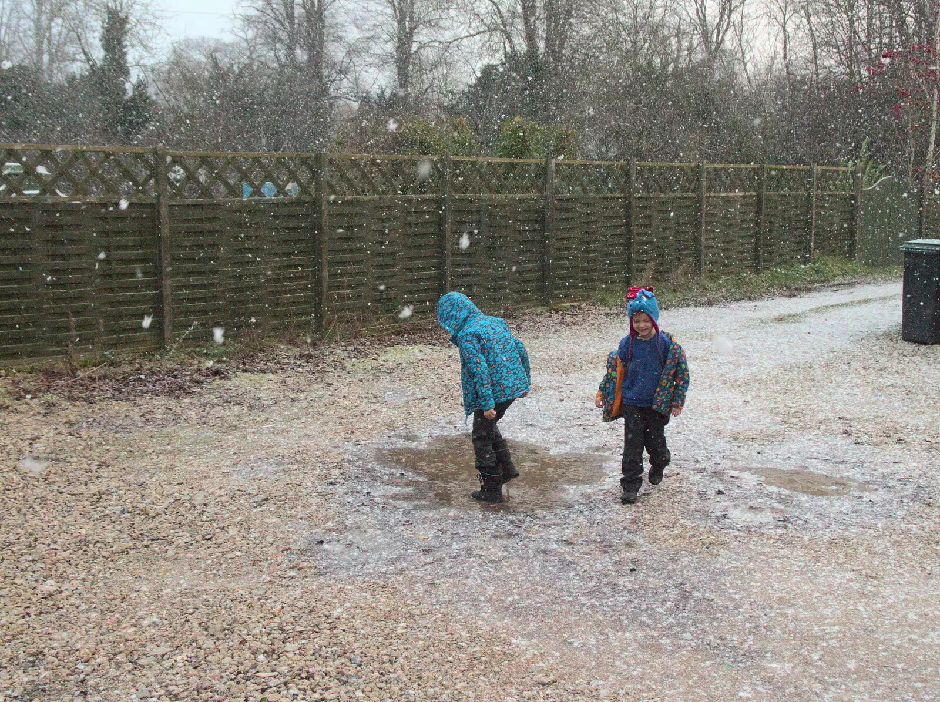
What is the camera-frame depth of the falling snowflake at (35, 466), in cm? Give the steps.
Edge pixels: (19, 460), (46, 469)
True size parallel to the image plane: about 18.6 cm
Size in pixels = sqrt((46 - 19)^2 + (469 - 460)^2) = 28 px
Focal length: about 930 px
Depth = focal length * true size / size in pixels = 930 * 18.6 / 28 = 617.8 cm
